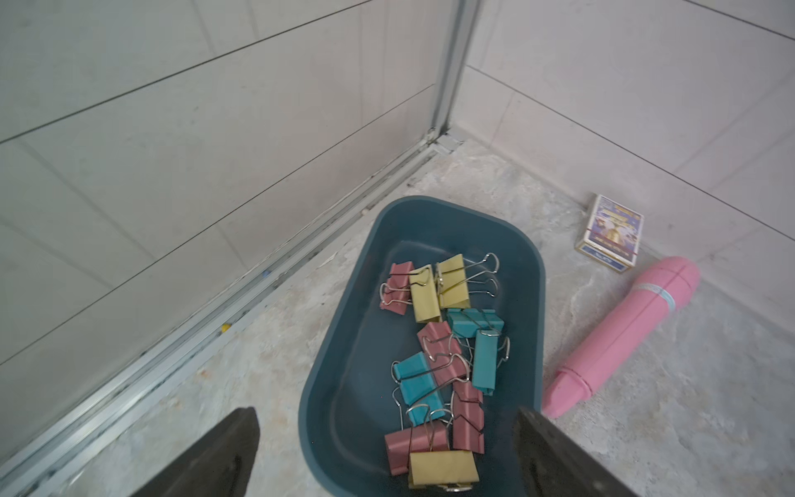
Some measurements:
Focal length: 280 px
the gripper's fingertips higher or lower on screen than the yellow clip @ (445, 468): higher
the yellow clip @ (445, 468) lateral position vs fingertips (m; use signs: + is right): 0.04
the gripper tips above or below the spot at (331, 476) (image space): above
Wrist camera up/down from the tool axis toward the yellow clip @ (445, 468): down
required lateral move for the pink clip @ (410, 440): right
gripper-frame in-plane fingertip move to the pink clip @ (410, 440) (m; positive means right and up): 0.01, -0.13
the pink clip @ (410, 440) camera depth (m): 0.21
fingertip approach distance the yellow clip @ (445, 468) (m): 0.05
